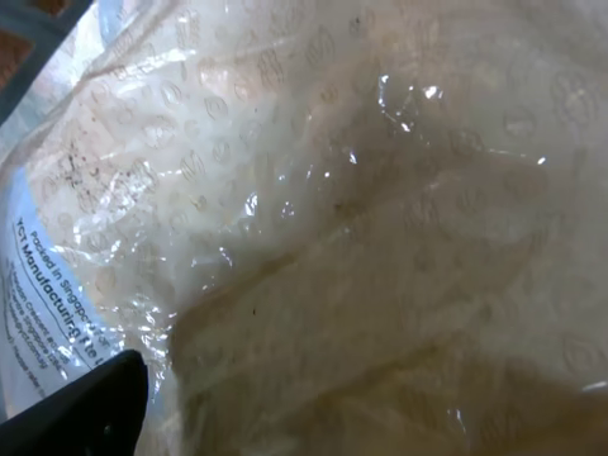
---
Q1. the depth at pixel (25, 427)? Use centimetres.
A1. Maybe 6.3 cm.

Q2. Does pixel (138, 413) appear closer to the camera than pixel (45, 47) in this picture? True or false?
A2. True

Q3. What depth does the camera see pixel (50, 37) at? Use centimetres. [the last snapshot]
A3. It's 12.7 cm away.

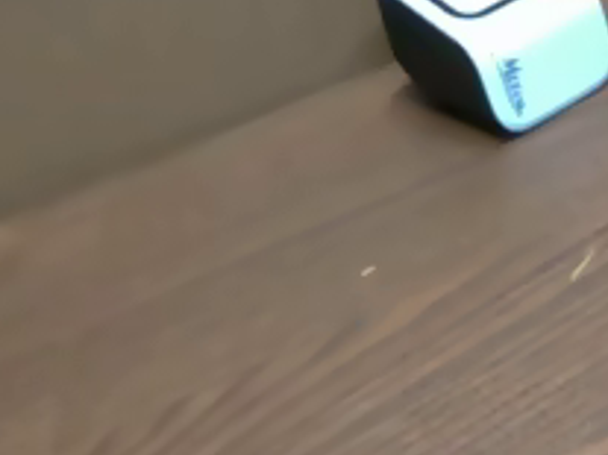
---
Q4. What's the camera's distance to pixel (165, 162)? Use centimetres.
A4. About 62.6 cm.

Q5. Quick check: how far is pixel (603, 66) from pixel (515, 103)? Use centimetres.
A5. Straight line: 6.3 cm.

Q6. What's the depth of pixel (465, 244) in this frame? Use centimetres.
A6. Maybe 44.1 cm.

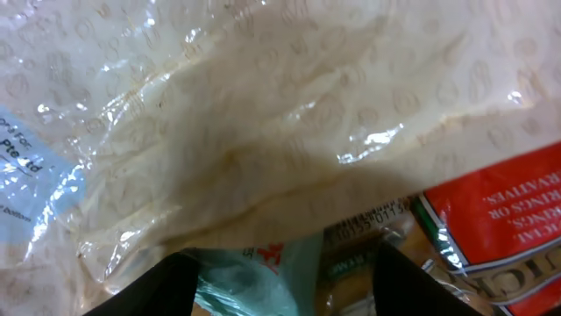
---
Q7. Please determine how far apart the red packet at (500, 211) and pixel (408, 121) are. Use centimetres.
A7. Just about 3.4 cm.

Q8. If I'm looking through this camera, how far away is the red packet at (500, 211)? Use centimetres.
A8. Its depth is about 7.7 cm.

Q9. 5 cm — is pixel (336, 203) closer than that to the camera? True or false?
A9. False

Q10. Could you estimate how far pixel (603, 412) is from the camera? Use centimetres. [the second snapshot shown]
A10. It's 33.0 cm away.

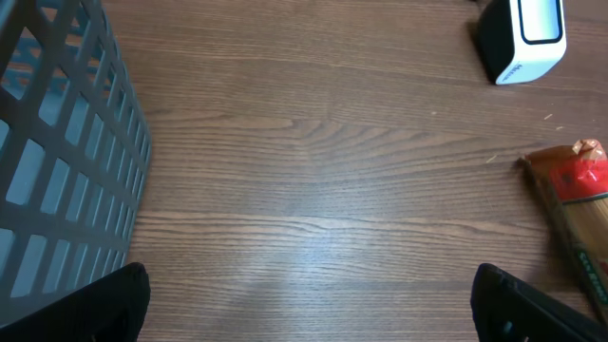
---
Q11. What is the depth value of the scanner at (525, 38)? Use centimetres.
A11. It's about 41.4 cm away.

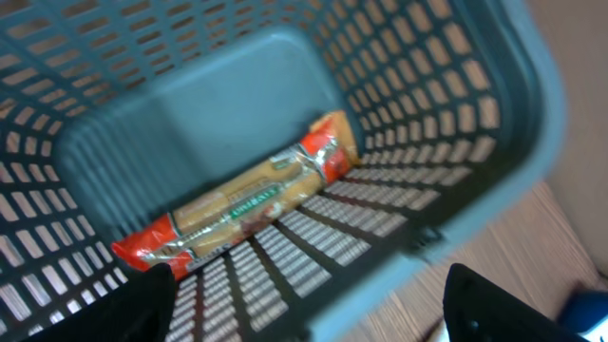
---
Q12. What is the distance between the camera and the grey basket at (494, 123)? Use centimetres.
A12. Depth: 26.5 cm.

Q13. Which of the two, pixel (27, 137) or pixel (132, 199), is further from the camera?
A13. It would be pixel (132, 199).

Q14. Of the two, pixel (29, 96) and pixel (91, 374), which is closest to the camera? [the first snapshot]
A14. Pixel (91, 374), it seems.

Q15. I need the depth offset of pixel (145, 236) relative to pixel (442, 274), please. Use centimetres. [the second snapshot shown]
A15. Pixel (145, 236) sits 12.3 cm further back.

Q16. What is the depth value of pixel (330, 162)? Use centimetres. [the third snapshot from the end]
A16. Its depth is about 8.4 cm.

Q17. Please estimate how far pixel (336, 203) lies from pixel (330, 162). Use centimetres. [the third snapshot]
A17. They're about 1.2 cm apart.

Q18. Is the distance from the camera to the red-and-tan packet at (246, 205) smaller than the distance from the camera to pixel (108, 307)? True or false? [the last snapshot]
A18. False

